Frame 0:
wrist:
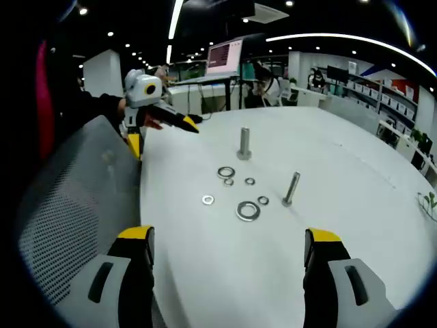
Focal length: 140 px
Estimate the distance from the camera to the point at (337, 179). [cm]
24.7 cm.
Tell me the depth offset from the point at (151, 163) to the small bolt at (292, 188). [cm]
-12.8 cm.
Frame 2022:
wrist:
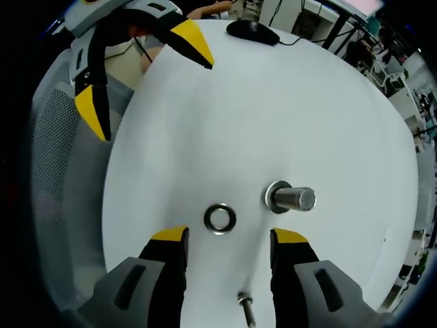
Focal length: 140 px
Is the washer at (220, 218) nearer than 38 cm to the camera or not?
Yep.
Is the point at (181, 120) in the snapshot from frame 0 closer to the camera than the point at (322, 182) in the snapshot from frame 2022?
Nope.
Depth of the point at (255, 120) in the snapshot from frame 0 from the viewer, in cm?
55.0 cm.
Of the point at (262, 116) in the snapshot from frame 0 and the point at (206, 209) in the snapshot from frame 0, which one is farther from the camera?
The point at (262, 116) in the snapshot from frame 0.
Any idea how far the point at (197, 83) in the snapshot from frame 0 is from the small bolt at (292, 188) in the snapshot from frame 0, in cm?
64.5 cm.
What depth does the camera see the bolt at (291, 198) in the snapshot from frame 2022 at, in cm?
10.7 cm.
